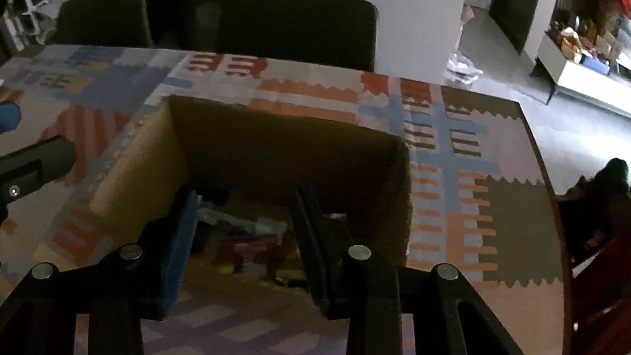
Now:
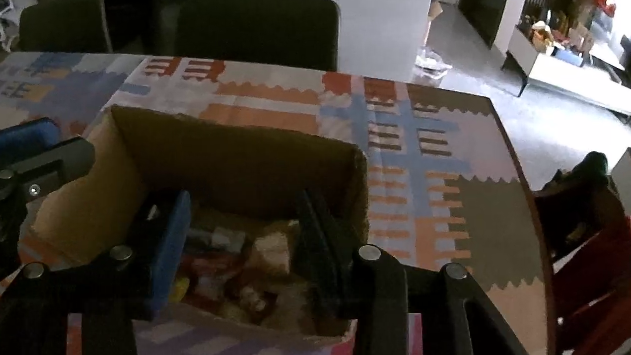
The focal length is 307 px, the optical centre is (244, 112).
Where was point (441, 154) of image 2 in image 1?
[472, 154]
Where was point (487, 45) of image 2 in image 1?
[516, 51]
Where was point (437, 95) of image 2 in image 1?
[469, 98]
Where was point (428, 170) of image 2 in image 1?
[459, 168]
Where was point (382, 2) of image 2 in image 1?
[416, 5]
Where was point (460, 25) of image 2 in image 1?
[491, 29]
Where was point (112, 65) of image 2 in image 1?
[154, 60]
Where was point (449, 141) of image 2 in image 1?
[479, 143]
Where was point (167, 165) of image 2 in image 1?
[218, 153]
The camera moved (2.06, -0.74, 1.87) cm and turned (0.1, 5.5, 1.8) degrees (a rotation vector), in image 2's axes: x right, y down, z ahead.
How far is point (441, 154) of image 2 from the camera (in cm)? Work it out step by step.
Same point in image 1: (472, 154)
Lens distortion: too large to triangulate
Estimated depth ≈ 39.1 cm
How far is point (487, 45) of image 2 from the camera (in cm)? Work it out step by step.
Same point in image 1: (516, 51)
Lens distortion: too large to triangulate
Estimated depth ≈ 206.8 cm
